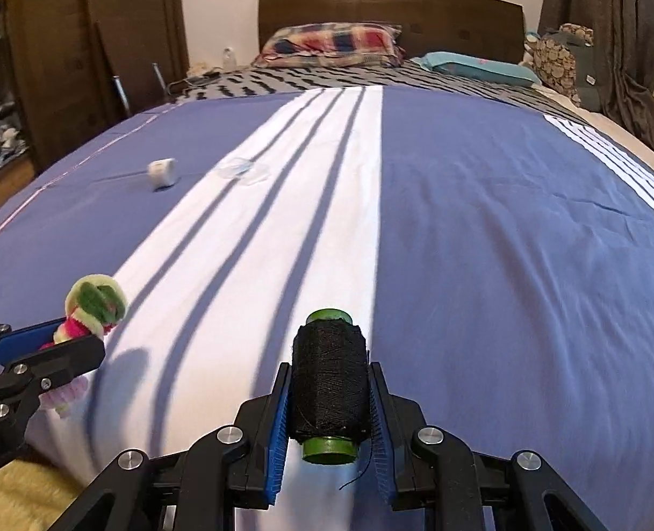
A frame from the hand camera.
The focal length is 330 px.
**Relative to the camera, is the surface at x=420, y=369 farther off than the surface at x=435, y=253? Reply YES or NO.**
NO

**For this image, is the camera closer to the surface at x=577, y=403 or not, when compared with the surface at x=340, y=74? Reply YES or NO.**
YES

**Estimate the distance from the camera to the surface at x=318, y=50. Tell me briefly.**
About 1276mm.

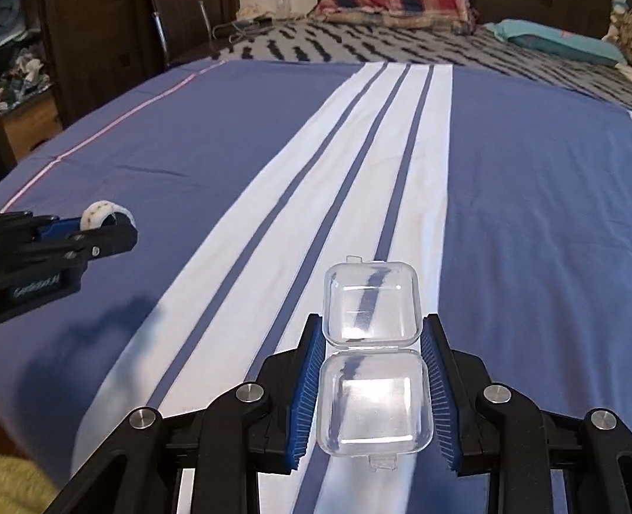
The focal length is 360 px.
**Relative to the camera, is the surface at x=300, y=285 farther off than the surface at x=521, y=378? Reply YES or NO.**
YES

**For this image, is the camera closer to the surface at x=150, y=413 or not, when compared with the surface at x=122, y=239? Reply YES or NO.**
YES

**Estimate the distance from the camera to the surface at x=548, y=22. Tell me briefly.**
About 1167mm.

